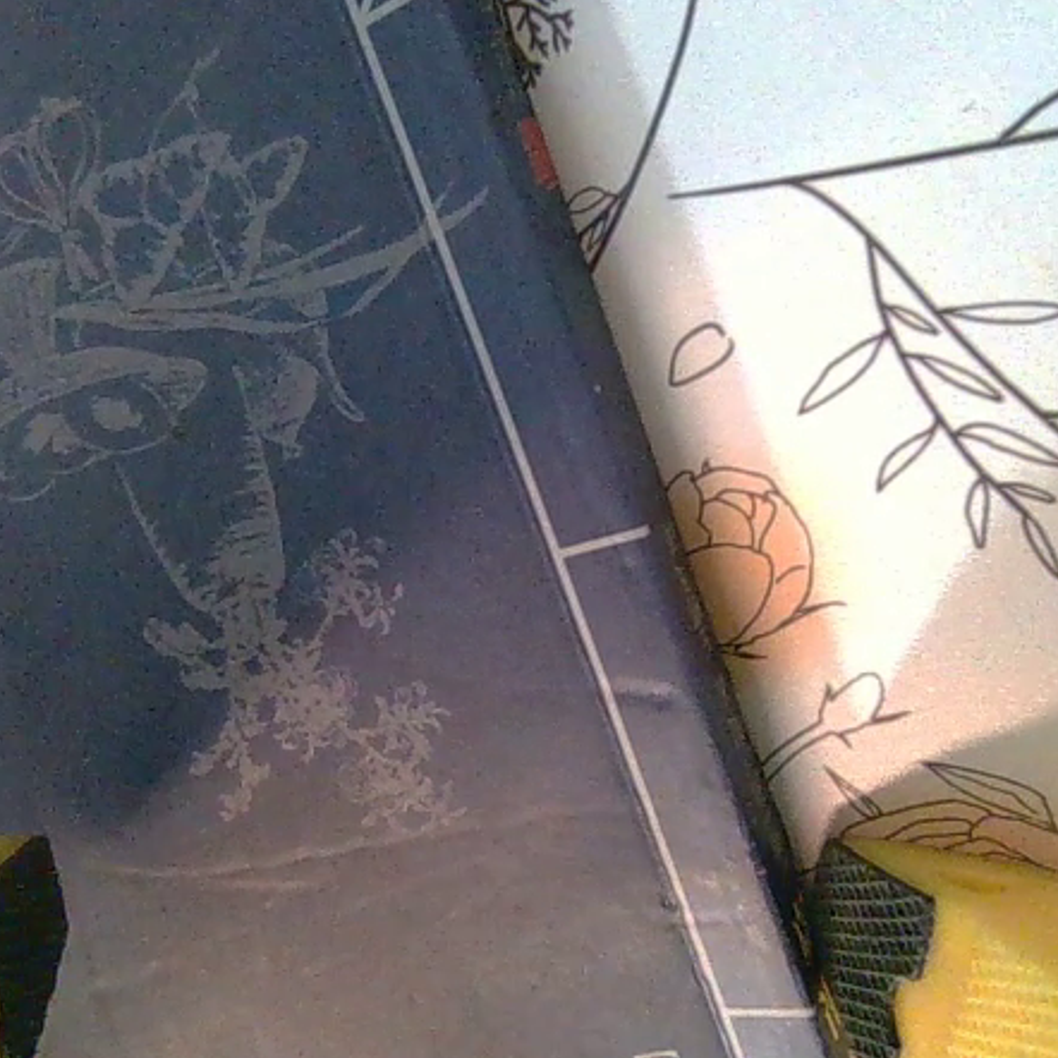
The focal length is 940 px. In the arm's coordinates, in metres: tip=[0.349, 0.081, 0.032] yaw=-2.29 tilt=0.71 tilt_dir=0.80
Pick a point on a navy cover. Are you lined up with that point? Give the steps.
Navy cover: at (142, 544)
Spot straight below the gripper: (499, 826)
Offset right in the picture ~ -0.047 m
Offset up in the picture ~ 0.023 m
Picture right, in the arm's axes = (cos(yaw), sin(yaw)) = (cos(-2.29), sin(-2.29)) = (-0.659, -0.752)
Picture up, in the arm's axes = (-sin(yaw), cos(yaw)) = (0.752, -0.659)
Move = offset right * picture right + offset up * picture up = -0.047 * (-0.659, -0.752) + 0.023 * (0.752, -0.659) = (0.048, 0.020) m
New position = tip + move = (0.349, 0.081) + (0.048, 0.020) = (0.397, 0.101) m
Distance to move = sqrt(0.048**2 + 0.020**2) = 0.052 m
Lined up (within 0.02 m)? 0.052 >= 0.02, so no
